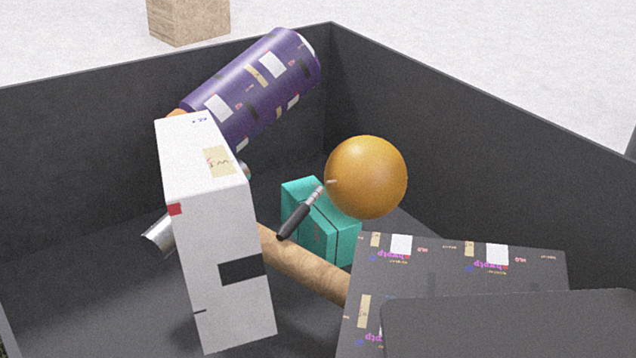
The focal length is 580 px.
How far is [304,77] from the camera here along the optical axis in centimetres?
51.6

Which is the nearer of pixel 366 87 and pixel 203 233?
pixel 203 233

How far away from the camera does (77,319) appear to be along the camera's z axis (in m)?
0.479

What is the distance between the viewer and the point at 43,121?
491 mm

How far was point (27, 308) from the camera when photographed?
1.595 feet

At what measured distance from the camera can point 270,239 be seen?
1.490 feet

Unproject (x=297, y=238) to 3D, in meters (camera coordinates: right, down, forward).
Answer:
(-0.020, 0.059, 0.575)

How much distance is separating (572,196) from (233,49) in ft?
1.119

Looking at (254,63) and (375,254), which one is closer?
(375,254)

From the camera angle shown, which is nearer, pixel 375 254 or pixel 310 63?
pixel 375 254

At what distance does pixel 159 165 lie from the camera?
1.919 ft

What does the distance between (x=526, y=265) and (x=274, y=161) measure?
0.358 m

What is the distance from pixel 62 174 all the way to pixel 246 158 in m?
0.200

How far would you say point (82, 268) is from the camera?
20.87 inches

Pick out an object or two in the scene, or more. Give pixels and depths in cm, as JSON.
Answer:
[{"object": "jar", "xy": [256, 87], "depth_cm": 49.3}, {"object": "plug", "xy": [297, 216], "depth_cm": 46.4}, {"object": "box", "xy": [214, 233], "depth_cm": 28.4}]

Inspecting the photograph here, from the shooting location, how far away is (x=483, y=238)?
0.548 m

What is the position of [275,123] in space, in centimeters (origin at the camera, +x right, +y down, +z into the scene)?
(-4.9, -6.3, 65.4)

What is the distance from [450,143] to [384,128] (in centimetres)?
9.1
